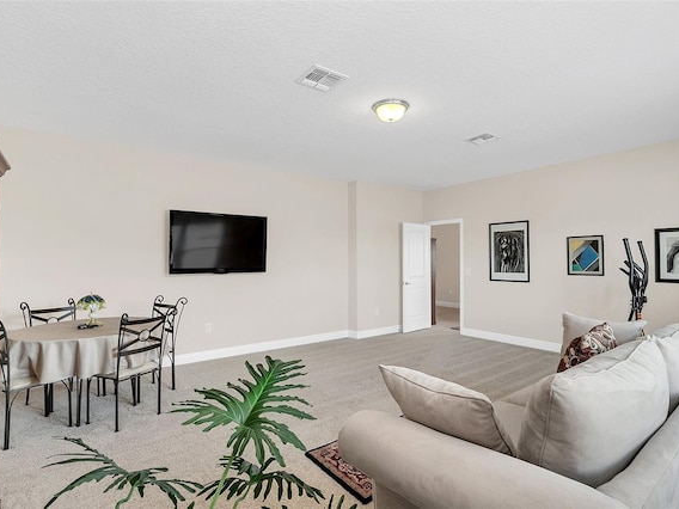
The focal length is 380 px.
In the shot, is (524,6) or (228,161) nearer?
(524,6)

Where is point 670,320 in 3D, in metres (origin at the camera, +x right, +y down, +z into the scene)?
(3.83, 0.77, 4.34)

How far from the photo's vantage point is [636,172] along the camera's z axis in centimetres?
460

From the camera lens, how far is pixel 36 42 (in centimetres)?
242

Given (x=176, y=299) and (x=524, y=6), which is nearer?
(x=524, y=6)

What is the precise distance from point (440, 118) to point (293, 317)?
3.62 meters

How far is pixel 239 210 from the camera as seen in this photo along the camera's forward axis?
5.39m

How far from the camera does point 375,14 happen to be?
6.98ft

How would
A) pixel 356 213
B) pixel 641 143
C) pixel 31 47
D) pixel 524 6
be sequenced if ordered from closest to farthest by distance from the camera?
pixel 524 6 → pixel 31 47 → pixel 641 143 → pixel 356 213

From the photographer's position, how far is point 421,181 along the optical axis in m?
6.44

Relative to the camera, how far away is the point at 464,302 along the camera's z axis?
21.7 ft

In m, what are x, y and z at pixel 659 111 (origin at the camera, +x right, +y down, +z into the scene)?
(2.94, -1.31, 3.45)

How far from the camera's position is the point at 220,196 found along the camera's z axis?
17.2 feet

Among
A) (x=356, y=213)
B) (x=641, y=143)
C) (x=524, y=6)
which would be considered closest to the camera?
(x=524, y=6)

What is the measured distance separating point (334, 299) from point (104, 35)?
4.73 metres

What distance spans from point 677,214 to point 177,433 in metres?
5.56

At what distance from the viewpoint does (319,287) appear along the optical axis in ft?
20.4

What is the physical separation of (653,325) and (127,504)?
5436mm

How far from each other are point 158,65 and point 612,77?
3.29 m

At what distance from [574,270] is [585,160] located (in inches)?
58.4

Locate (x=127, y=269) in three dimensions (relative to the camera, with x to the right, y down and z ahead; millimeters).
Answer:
(-2492, 176, 4558)

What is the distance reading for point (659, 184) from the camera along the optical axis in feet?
14.5
